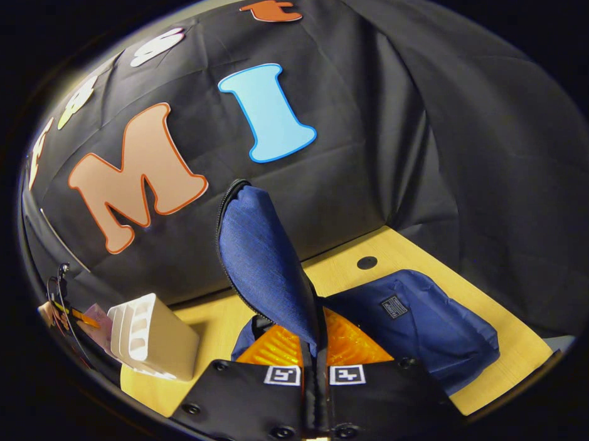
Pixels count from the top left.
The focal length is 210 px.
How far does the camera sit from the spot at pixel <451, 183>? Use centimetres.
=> 45.7 centimeters
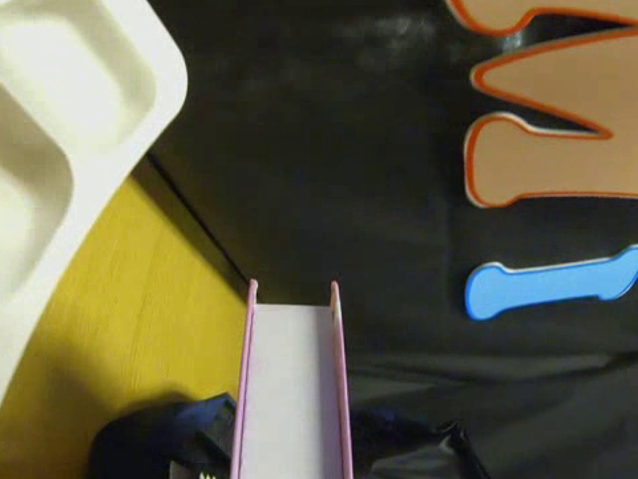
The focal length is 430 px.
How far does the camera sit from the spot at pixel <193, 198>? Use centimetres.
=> 41.2 centimeters
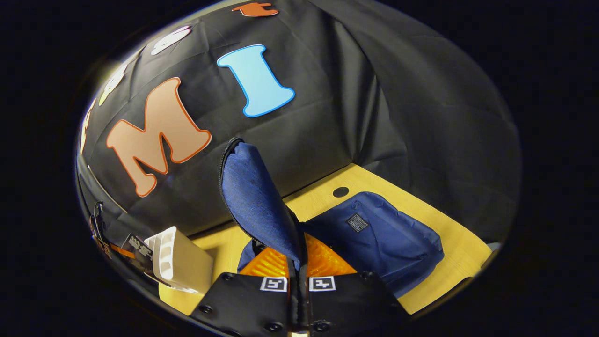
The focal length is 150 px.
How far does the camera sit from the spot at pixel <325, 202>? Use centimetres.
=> 47.1 centimeters
